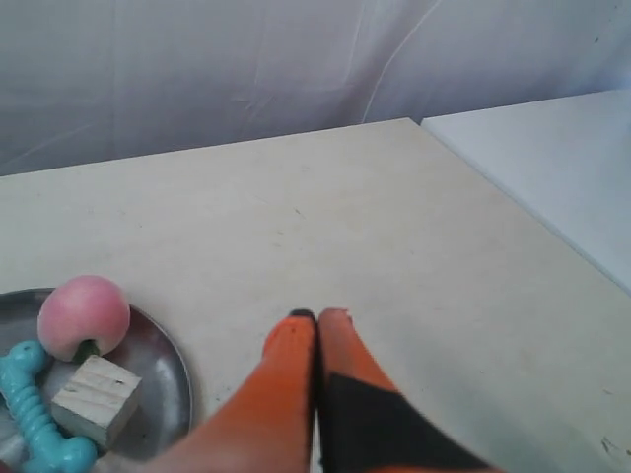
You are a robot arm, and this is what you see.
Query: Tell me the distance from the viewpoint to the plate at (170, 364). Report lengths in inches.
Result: It's 19.5 inches away.
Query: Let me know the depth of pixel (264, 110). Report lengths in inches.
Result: Maybe 38.0 inches.
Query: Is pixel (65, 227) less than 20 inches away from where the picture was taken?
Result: No.
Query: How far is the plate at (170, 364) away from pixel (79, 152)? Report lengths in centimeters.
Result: Approximately 47.9 centimeters.
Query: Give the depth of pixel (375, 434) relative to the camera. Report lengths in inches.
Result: Depth: 2.7 inches.
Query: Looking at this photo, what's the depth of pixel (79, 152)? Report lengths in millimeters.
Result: Roughly 817 millimeters from the viewpoint.
